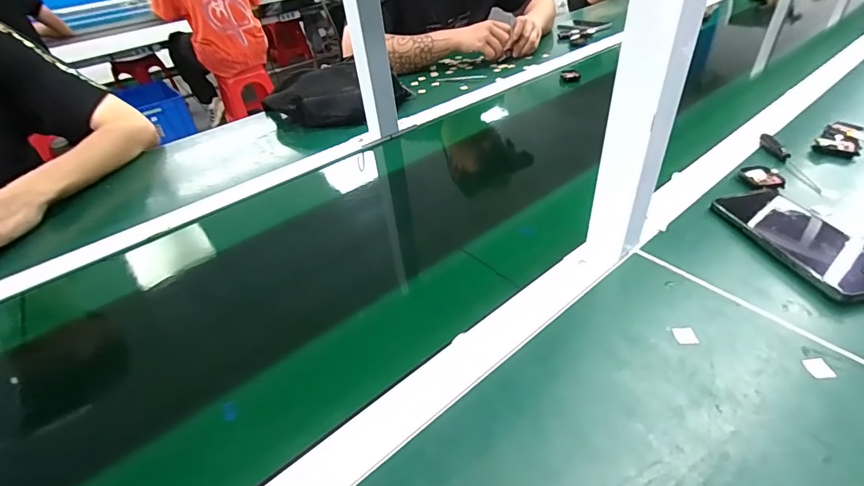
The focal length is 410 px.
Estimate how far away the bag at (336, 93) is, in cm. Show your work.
Edges: (265, 111), (397, 79)
True span across the line of sight ≈ 26.6 cm
Span in pixels = √((397 − 265)² + (111 − 79)²) = 136 px
Depth = focal length × true span / span in pixels = 410 × 26.6 / 136 = 80.2 cm
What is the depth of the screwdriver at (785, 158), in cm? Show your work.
Edges: (760, 135), (822, 191)
True span across the line of sight ≈ 10.8 cm
Span in pixels = √((822 − 760)² + (191 − 135)²) = 84 px
Depth = focal length × true span / span in pixels = 410 × 10.8 / 84 = 52.7 cm
